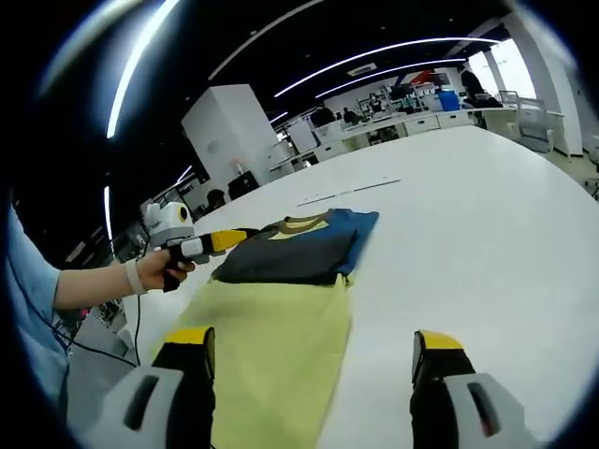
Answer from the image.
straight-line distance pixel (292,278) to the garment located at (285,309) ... 51 mm
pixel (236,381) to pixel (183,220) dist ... 255 mm
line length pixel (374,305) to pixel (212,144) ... 3117 mm
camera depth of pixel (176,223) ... 260 mm
